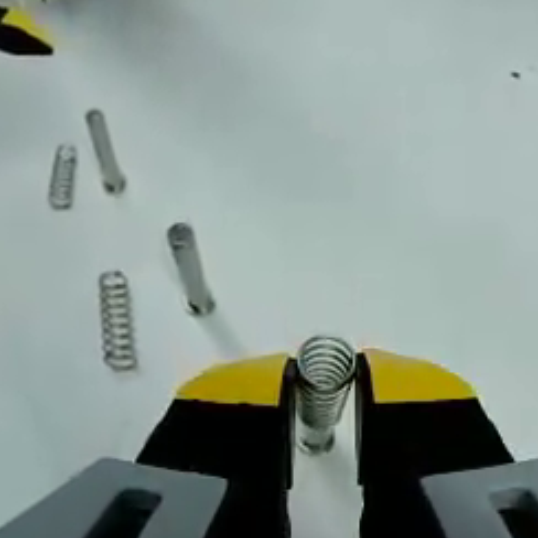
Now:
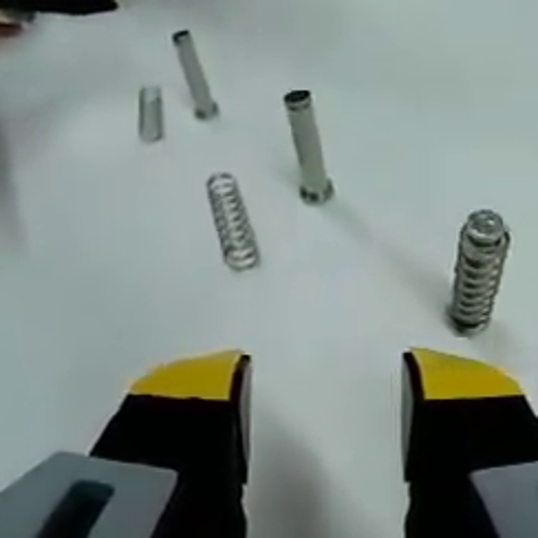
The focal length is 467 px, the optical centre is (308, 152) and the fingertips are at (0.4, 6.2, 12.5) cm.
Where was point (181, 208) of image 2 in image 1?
[80, 291]
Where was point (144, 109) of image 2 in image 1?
[58, 168]
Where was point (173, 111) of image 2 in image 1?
[85, 176]
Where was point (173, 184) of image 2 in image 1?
[73, 264]
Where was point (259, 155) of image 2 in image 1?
[155, 244]
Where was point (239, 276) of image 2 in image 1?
[119, 376]
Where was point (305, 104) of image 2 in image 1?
[189, 243]
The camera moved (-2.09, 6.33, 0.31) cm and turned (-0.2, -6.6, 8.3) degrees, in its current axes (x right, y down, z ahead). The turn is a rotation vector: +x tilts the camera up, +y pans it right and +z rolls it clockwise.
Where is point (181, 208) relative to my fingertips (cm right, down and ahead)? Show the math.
Same point in image 1: (80, 291)
Lens distortion: too large to triangulate
Depth ≈ 23.8 cm
Right of the camera = (x - centre x) × depth / focal length = (181 - 308) × 23.8 / 467 = -6.5 cm
Down from the camera = (y - centre y) × depth / focal length = (208 - 152) × 23.8 / 467 = 2.9 cm
Offset = (right, down, depth) - fingertips = (-6.5, 2.9, 23.8) - (0.4, 6.2, 12.5) = (-6.9, -3.3, 11.3) cm
If I closed now, would that point be between the fingertips? no
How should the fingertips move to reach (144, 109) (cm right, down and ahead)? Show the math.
Same point in image 1: (58, 168)
Lens distortion: too large to triangulate
Depth ≈ 31.0 cm
Right of the camera ≈ -11.4 cm
Down from the camera ≈ -3.0 cm
Offset = (right, down, depth) - fingertips = (-11.4, -3.0, 31.0) - (0.4, 6.2, 12.5) = (-11.8, -9.2, 18.5) cm
If I closed now, would that point be between the fingertips? no
